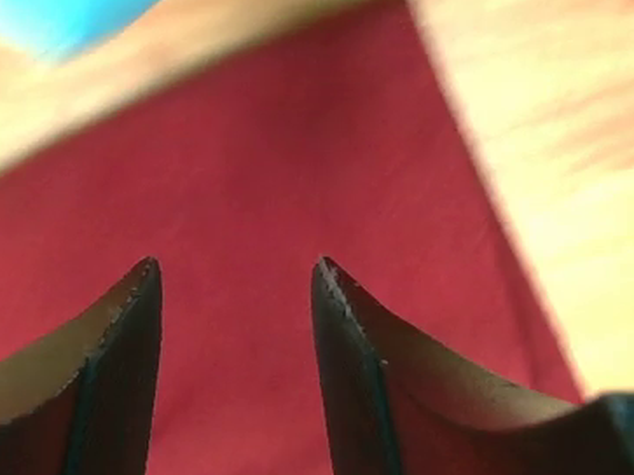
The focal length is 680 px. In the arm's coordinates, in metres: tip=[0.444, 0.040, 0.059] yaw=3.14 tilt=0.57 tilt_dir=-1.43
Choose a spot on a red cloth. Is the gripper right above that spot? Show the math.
Red cloth: at (313, 145)
Spot straight below the gripper: (252, 220)
Gap right in the image ≈ 0.016 m
Gap up in the image ≈ 0.021 m
Image right, in the arm's axes = (cos(yaw), sin(yaw)) = (cos(3.14), sin(3.14)) = (-1.000, 0.002)
Image up, in the arm's axes = (-sin(yaw), cos(yaw)) = (-0.002, -1.000)
Move = gap right × image right + gap up × image up = 0.016 × (-1.000, 0.002) + 0.021 × (-0.002, -1.000) = (-0.016, -0.021) m
New position = tip + move = (0.444, 0.040) + (-0.016, -0.021) = (0.428, 0.019) m
Length of the move = √((-0.016)² + (-0.021)²) = 0.026 m
Lined up (within 0.02 m)? 0.026 ≥ 0.02, so no
